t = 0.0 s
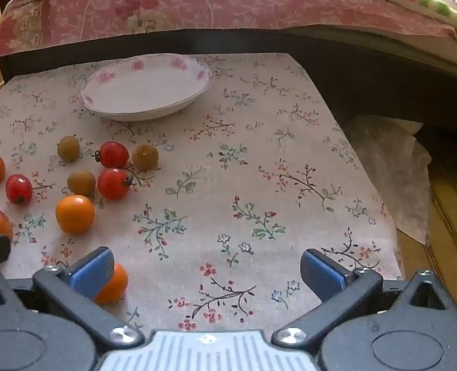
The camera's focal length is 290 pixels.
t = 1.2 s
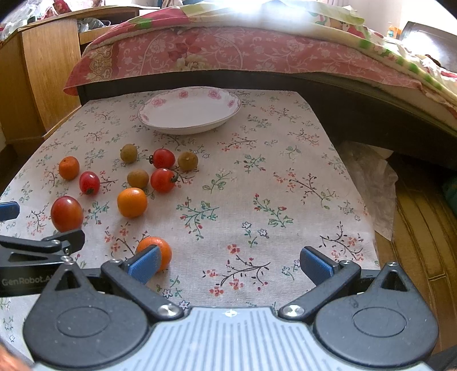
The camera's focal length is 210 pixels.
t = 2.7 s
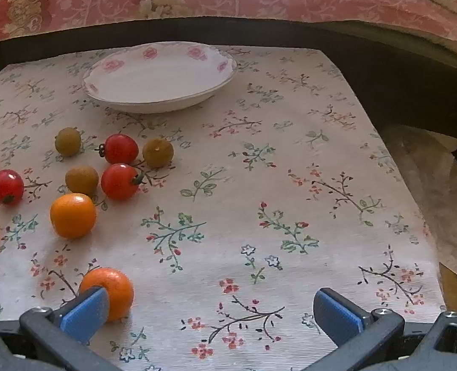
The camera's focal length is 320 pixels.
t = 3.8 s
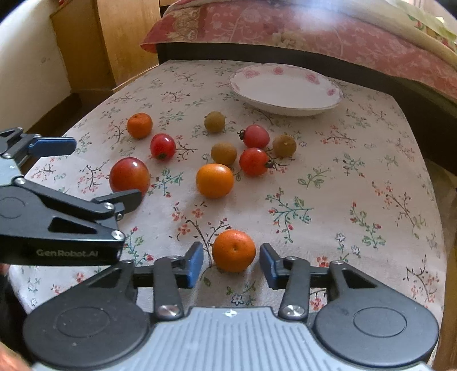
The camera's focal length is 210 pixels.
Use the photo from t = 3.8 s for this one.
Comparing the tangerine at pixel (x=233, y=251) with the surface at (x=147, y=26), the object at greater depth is the surface at (x=147, y=26).
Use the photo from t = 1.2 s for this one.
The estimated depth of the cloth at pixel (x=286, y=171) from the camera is 27.6 cm.
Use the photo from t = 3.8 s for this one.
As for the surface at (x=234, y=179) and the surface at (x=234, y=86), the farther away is the surface at (x=234, y=86).
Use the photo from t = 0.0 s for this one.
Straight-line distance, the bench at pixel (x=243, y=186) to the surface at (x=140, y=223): 9.9 cm.
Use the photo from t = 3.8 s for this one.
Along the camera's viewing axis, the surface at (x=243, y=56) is 41.2 cm out.
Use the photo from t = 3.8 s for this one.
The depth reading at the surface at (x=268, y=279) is 10.5 cm.
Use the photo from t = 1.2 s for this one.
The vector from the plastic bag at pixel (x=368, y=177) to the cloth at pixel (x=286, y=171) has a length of 56.1 cm.
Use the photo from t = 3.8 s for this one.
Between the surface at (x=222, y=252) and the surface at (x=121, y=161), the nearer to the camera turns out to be the surface at (x=222, y=252).
